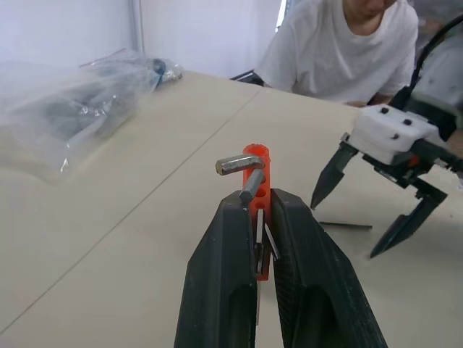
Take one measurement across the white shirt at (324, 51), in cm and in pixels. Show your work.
Physical span ≈ 46.3 cm
Endpoints: (267, 51), (414, 51)
Span in the image = 414 − 267 = 147 px
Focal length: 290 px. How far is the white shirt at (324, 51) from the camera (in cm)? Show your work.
Depth = focal length × physical span ÷ span in the image = 290 × 46.3 ÷ 147 = 91.3 cm
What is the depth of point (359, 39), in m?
0.861
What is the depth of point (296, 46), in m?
0.896
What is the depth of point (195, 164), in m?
0.399
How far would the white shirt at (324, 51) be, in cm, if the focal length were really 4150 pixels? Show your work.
Depth = focal length × physical span ÷ span in the image = 4150 × 46.3 ÷ 147 = 1307.1 cm
